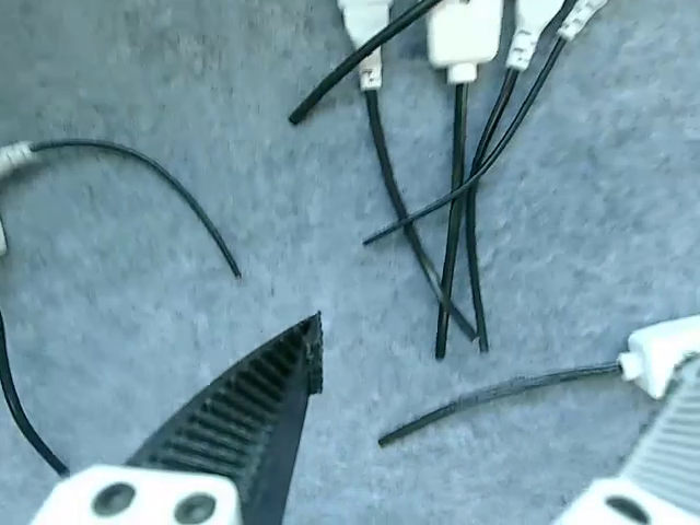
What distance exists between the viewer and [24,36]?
0.779 feet

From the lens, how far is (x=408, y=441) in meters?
0.264

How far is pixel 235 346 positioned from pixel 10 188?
0.142m

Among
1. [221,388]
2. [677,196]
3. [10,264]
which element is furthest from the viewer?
[10,264]

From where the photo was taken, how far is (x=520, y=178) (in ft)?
0.758

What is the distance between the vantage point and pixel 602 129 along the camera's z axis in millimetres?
223

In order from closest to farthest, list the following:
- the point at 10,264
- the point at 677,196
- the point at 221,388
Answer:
the point at 221,388
the point at 677,196
the point at 10,264

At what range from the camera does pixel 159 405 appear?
0.899 ft

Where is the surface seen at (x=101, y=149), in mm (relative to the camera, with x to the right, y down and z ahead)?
(-124, -56, 247)

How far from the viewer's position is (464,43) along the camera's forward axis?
20.4 centimetres

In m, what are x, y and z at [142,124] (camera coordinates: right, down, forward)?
(-0.101, -0.068, 0.242)

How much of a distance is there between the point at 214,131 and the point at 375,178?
0.266ft

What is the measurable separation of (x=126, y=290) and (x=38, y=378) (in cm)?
7.7

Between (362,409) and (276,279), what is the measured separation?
0.273 ft

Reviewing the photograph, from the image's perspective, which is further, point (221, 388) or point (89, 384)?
point (89, 384)

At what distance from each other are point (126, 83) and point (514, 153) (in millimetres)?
187

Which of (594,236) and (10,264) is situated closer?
(594,236)

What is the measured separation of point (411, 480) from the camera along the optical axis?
268 mm

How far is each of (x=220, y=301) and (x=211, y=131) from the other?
85 mm

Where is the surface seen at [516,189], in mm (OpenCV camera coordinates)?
(78, -34, 232)

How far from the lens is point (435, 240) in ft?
0.790

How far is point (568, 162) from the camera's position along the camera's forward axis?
22.7cm
